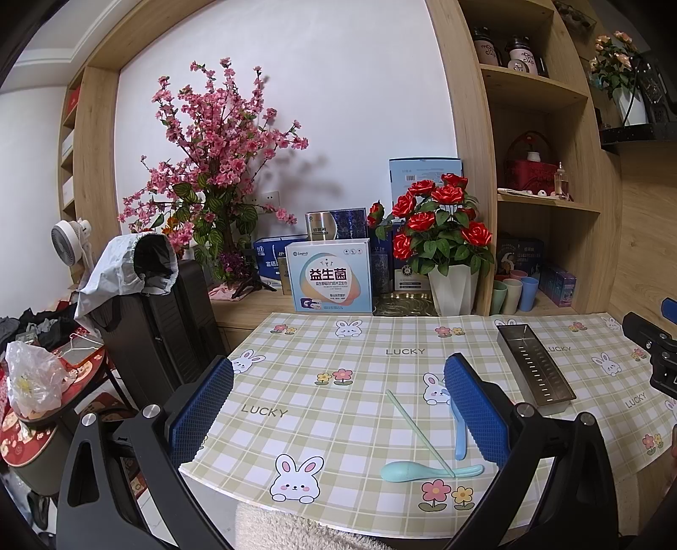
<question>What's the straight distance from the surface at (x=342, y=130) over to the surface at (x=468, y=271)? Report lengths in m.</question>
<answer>In the real scene, the surface at (x=342, y=130) and the surface at (x=468, y=271) are separated by 0.738 m, point to point.</answer>
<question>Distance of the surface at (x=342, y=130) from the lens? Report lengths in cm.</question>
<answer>The depth of the surface at (x=342, y=130) is 93.7 cm.</answer>
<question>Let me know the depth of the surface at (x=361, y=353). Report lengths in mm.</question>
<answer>The surface at (x=361, y=353) lies at roughly 600 mm from the camera.</answer>
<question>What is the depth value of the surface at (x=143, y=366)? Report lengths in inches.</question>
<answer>The surface at (x=143, y=366) is at a depth of 25.7 in.</answer>
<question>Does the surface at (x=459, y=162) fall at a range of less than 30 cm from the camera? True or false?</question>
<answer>false</answer>
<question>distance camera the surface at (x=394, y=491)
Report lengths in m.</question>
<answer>Measured from the camera, the surface at (x=394, y=491) is 0.264 m away.</answer>
